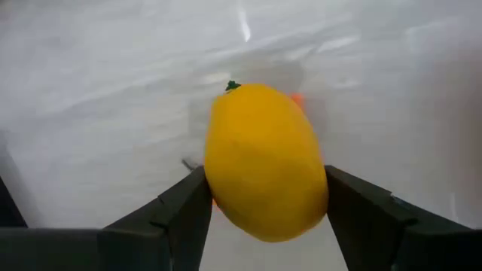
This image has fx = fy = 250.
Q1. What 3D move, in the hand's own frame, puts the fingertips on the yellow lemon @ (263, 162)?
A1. Left: 3 millimeters, up: 20 millimeters, back: 24 millimeters

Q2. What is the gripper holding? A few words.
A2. A yellow-orange, lemon-like object

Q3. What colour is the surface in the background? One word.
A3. White

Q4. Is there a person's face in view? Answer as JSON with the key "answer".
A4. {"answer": "no"}

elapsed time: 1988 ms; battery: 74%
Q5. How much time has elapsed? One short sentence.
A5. The elapsed time is 1988 ms.

